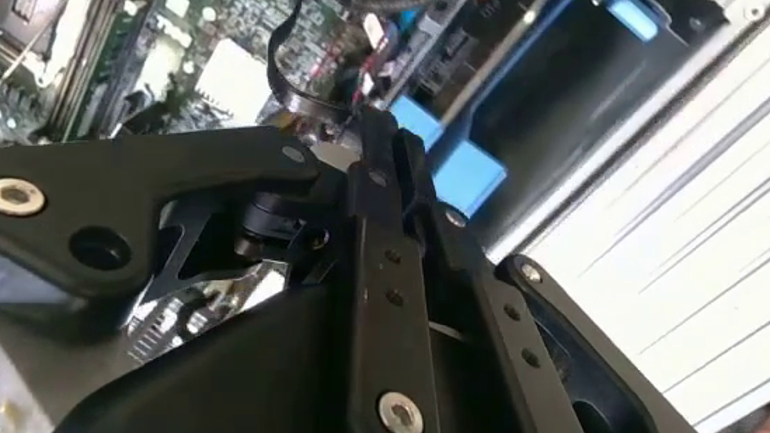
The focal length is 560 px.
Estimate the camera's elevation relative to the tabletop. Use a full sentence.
The camera is 34.4 cm above the tabletop.
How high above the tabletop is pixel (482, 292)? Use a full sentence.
Relative to the tabletop, the height of pixel (482, 292) is 26.4 cm.
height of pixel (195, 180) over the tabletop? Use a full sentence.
Relative to the tabletop, the height of pixel (195, 180) is 27.2 cm.
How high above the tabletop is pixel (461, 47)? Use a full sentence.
Relative to the tabletop, the height of pixel (461, 47) is 14.4 cm.
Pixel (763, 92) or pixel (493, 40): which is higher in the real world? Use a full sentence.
Of pixel (763, 92) and pixel (493, 40), pixel (493, 40) is higher.
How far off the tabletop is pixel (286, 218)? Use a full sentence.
Measured up from the tabletop, pixel (286, 218) is at 25.7 cm.
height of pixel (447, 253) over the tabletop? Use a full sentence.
Relative to the tabletop, the height of pixel (447, 253) is 25.2 cm.
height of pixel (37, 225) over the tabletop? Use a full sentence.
Relative to the tabletop, the height of pixel (37, 225) is 29.6 cm.
